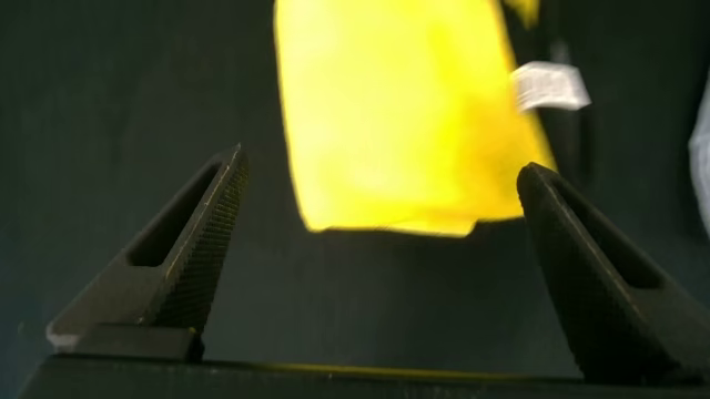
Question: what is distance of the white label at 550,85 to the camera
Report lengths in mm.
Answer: 221

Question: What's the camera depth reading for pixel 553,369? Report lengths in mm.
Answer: 281

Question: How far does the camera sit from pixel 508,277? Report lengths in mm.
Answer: 264

